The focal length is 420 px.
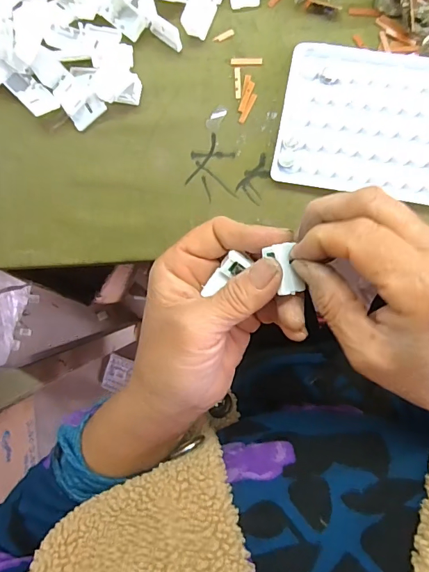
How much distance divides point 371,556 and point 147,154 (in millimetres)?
272

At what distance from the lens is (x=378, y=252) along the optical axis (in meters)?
0.17

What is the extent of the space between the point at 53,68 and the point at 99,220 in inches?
4.42

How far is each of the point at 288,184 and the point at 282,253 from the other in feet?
0.29

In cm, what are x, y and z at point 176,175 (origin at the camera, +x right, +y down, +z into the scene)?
(-2.7, -7.9, 29.2)

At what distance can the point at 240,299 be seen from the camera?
21.7cm

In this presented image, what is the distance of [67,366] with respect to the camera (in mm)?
690

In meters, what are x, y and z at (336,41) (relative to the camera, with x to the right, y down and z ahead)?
(0.084, -0.167, 0.278)

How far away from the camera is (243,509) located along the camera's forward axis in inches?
9.34

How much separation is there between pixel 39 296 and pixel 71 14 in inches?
36.72

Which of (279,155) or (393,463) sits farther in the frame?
(279,155)

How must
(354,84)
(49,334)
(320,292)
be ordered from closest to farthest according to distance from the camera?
1. (320,292)
2. (354,84)
3. (49,334)

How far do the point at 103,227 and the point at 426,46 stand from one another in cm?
24.8

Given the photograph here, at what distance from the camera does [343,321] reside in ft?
0.66

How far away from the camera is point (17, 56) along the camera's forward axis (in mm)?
275

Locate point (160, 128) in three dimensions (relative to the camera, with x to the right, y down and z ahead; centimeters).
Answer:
(-3.8, -11.2, 29.3)

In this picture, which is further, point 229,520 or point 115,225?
point 115,225

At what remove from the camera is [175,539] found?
0.22m

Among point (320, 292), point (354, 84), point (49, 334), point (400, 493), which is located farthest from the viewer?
point (49, 334)

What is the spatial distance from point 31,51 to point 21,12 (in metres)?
0.03

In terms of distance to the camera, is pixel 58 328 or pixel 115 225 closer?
pixel 115 225

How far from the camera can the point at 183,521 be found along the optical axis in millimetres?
226

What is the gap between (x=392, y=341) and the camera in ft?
0.62
